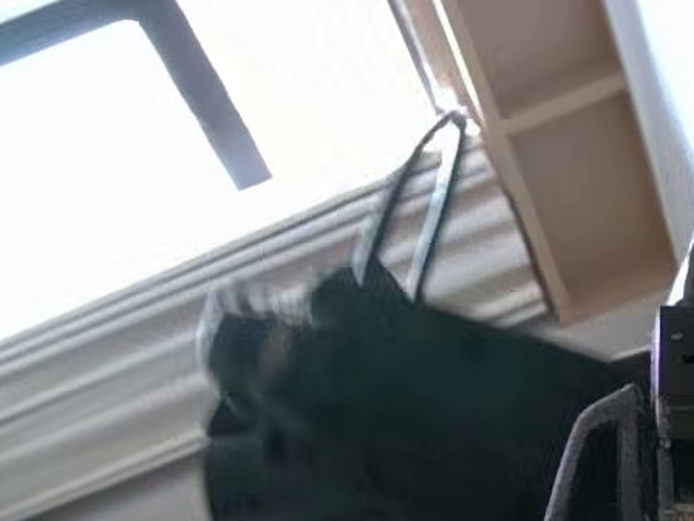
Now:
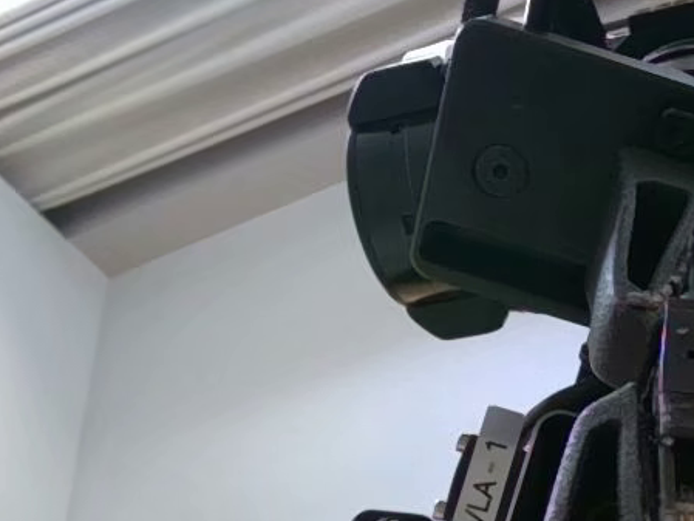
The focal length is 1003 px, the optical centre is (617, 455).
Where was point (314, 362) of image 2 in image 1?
out of view
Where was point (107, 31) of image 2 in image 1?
[52, 371]
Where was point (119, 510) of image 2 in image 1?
out of view
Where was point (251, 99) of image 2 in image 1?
[187, 428]
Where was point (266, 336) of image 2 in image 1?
out of view
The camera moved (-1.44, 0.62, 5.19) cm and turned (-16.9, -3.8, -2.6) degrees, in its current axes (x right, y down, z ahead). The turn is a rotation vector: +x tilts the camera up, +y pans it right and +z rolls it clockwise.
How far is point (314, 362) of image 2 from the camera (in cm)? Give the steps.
In image 1: out of view, so can't triangulate
Estimated depth ≈ 243.9 cm
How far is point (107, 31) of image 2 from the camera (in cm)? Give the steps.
In image 1: (52, 371)
Lens distortion: small
With the camera's turn undone = (52, 371) rotated by (16.9, 3.8, 2.6) degrees = (110, 39)
Disparity in y = 39 - 31 = 8 px, too small to triangulate
Estimated depth ≈ 242.3 cm
